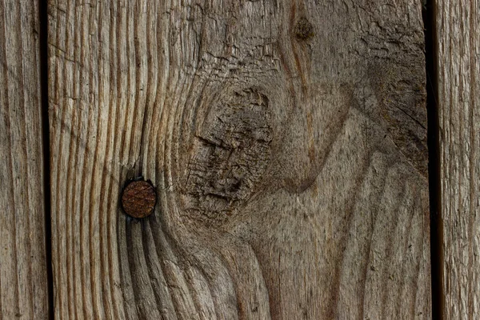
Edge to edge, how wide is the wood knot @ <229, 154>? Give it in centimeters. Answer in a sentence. I'd put it at 1.8 centimetres.
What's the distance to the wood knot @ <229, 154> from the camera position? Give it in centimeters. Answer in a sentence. The wood knot @ <229, 154> sits about 20.9 centimetres away.
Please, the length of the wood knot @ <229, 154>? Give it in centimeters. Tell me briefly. Approximately 3.3 centimetres.
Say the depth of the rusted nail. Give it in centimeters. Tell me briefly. About 20.9 centimetres from the camera.
